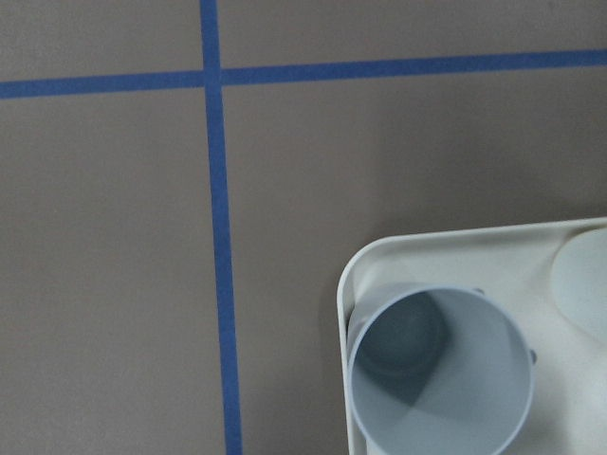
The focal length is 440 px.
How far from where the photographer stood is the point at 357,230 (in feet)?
0.866

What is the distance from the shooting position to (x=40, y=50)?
0.848 feet

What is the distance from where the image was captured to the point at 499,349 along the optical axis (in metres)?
0.208

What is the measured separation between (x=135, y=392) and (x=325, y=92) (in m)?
0.212

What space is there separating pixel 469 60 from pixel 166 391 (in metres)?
0.268

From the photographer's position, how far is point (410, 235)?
0.828ft

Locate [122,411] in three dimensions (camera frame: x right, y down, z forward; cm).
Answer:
(-10.8, 10.9, 26.3)

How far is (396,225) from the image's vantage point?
26.4 cm

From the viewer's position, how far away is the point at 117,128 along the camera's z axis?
26.0 centimetres

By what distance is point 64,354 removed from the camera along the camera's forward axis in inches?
10.30

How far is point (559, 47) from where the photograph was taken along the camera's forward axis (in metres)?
0.264

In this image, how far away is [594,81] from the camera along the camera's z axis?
0.265 meters

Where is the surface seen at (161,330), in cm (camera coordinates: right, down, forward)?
(-8.5, 6.0, 26.3)

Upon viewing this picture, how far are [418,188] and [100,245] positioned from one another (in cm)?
19.2

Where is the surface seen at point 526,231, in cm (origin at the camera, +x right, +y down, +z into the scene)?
(12.9, 0.1, 25.6)

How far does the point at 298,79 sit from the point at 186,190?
0.093m

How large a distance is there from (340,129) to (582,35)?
0.515 ft

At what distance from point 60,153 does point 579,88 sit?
0.313m
